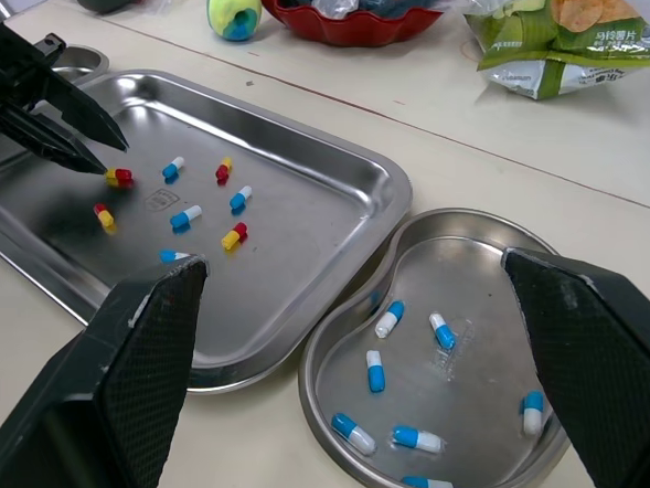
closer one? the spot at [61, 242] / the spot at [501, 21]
Should be the spot at [61, 242].
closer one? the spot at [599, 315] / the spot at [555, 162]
Should be the spot at [599, 315].
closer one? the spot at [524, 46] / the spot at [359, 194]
Should be the spot at [359, 194].
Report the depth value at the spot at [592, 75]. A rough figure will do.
About 37 centimeters.
